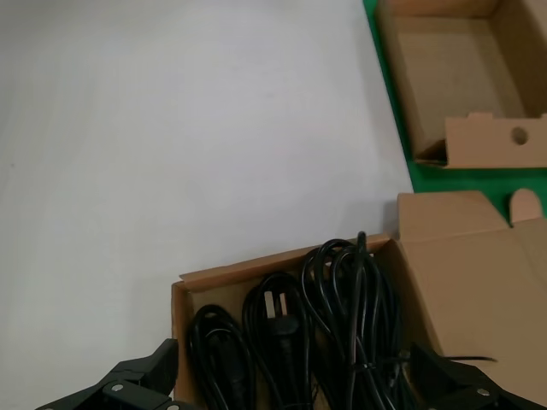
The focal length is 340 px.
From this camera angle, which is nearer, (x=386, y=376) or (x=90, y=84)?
(x=386, y=376)

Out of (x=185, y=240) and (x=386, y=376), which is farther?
(x=185, y=240)

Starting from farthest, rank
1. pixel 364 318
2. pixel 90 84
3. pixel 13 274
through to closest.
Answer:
pixel 90 84, pixel 13 274, pixel 364 318

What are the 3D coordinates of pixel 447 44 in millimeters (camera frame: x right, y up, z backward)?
(239, 226, -460)

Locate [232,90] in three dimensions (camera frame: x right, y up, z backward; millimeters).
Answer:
(-50, 137, -391)

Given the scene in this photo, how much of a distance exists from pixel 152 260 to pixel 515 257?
37.1 centimetres

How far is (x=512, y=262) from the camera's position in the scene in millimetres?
345

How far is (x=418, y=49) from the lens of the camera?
0.451 metres

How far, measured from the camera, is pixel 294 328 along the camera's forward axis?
263mm

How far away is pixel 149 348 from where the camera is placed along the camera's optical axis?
292 mm

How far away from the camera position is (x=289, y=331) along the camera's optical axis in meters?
0.262

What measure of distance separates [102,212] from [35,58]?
21.2cm

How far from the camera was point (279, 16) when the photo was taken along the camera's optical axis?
43.7 cm

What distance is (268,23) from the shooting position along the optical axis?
43.1 cm

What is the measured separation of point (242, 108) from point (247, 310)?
22.4 cm

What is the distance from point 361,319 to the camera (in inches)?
9.73

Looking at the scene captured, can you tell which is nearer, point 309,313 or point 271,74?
point 309,313

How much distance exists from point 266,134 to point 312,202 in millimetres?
94

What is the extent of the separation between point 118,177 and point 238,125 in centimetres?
13.8

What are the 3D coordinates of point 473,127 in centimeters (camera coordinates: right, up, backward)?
(20.4, 8.2, -34.1)

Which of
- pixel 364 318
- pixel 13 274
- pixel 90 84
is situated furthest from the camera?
pixel 90 84

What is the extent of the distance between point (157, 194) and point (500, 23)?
0.512m

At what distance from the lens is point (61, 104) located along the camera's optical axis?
1.192ft
